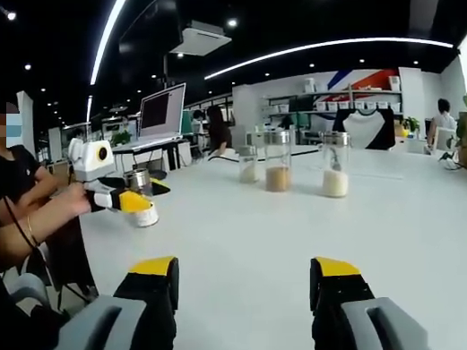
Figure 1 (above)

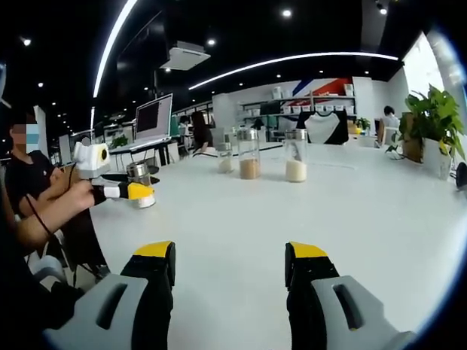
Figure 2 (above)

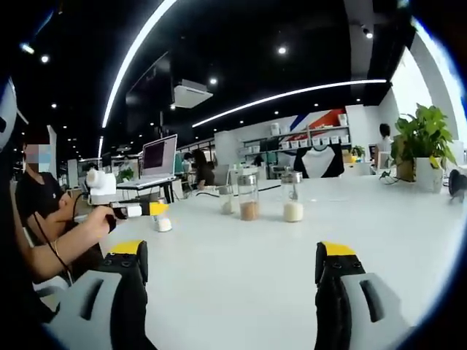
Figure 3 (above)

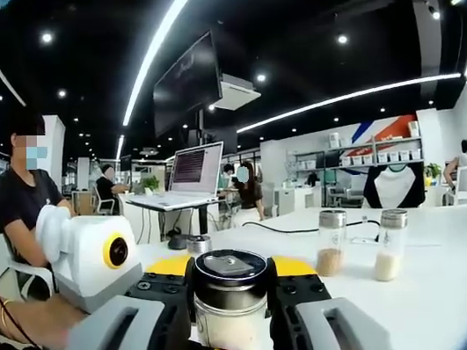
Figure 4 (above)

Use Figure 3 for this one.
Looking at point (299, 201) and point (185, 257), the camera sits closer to point (185, 257).
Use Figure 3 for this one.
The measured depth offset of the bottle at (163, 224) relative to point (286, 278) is 19.8 cm.
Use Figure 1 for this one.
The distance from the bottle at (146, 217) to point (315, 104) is 541.0 cm.
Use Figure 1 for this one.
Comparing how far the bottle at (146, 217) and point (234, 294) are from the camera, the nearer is point (234, 294).
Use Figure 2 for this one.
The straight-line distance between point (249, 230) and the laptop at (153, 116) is 84.5 cm.
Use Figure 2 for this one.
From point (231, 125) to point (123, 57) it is 564.1 cm.
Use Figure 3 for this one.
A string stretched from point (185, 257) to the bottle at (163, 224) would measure 15.4 cm.
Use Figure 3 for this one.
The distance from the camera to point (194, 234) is 35.2 cm.
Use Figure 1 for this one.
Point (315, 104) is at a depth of 467.1 cm.
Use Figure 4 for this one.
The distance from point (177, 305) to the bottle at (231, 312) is 4.0 cm.
